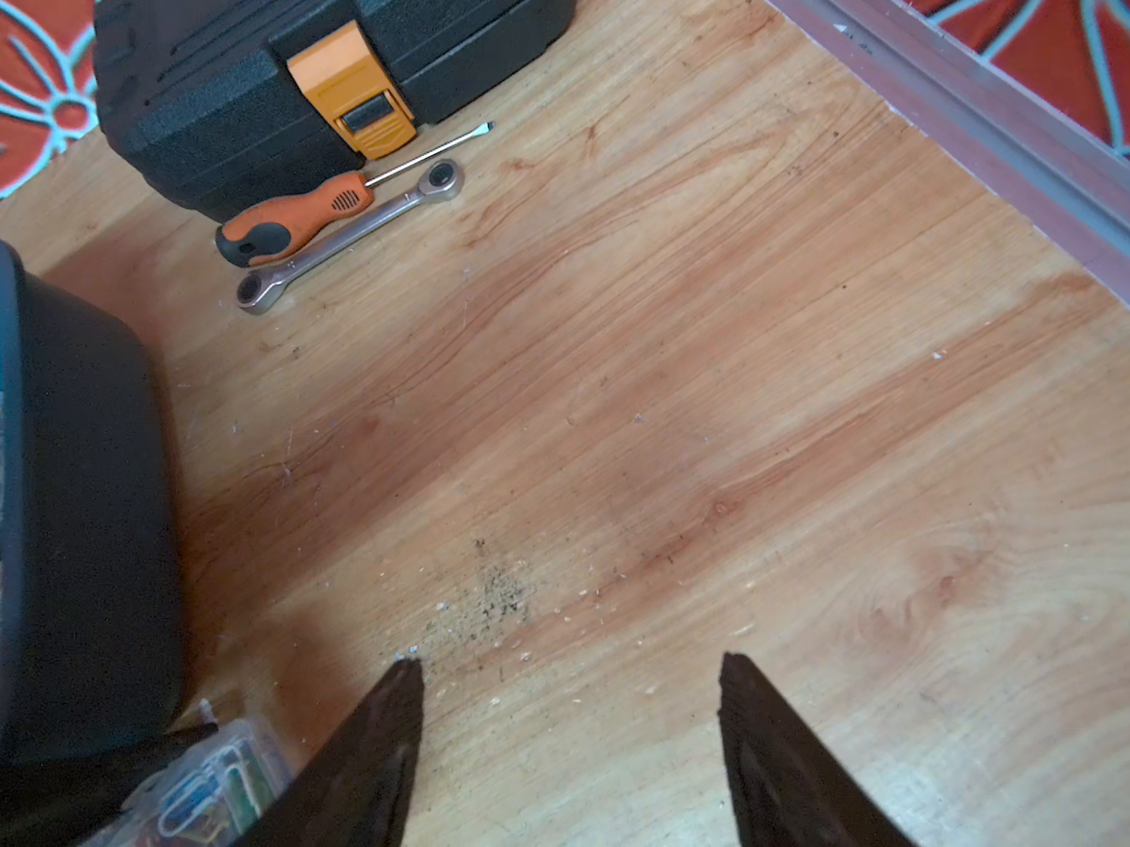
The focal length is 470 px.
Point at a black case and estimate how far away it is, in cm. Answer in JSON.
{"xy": [208, 116], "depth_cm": 21.8}
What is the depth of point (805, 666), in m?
0.16
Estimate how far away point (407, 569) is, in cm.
20.1
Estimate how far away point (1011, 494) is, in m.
0.15
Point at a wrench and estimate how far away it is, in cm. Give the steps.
Pixel: (265, 284)
Opposite edges: (239, 303), (460, 169)
Span in the image = sqrt((460 - 239)**2 + (303 - 169)**2) = 258 px
True span ~ 14.1 cm
Depth = focal length * true span / span in the image = 470 * 14.1 / 258 = 25.7 cm
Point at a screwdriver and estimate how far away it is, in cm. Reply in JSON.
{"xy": [274, 227], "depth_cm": 24.7}
